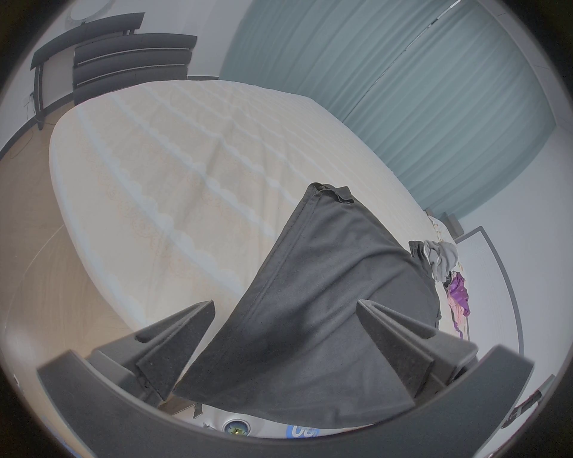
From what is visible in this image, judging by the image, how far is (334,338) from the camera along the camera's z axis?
5.73 inches

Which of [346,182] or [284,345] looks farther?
[346,182]

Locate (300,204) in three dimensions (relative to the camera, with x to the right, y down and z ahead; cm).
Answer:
(2.3, -3.6, 23.2)

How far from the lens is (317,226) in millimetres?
225

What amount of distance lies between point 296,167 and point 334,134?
49.7cm

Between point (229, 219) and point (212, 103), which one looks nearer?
point (229, 219)

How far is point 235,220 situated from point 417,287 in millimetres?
465

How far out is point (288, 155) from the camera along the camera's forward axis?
11.66 inches

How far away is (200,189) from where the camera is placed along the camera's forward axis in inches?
6.44

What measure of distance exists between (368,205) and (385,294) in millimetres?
234

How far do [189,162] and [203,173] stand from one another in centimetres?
2.8

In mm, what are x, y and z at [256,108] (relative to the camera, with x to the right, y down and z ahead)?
(-81, -333, 359)

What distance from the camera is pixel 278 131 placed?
34.0 centimetres

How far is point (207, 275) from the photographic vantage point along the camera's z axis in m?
0.128

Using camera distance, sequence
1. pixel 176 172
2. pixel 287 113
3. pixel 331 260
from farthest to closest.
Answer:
pixel 287 113, pixel 331 260, pixel 176 172

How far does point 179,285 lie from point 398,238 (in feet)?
1.682

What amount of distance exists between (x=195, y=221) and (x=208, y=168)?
0.082 meters

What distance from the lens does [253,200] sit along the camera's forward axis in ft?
0.639

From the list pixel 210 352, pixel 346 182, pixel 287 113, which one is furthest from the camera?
pixel 287 113

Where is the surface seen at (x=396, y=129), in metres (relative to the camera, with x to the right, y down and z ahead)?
(1.017, -0.906, 1.074)

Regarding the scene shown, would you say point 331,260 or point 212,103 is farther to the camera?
point 212,103

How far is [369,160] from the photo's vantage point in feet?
2.387

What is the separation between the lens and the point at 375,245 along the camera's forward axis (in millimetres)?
284
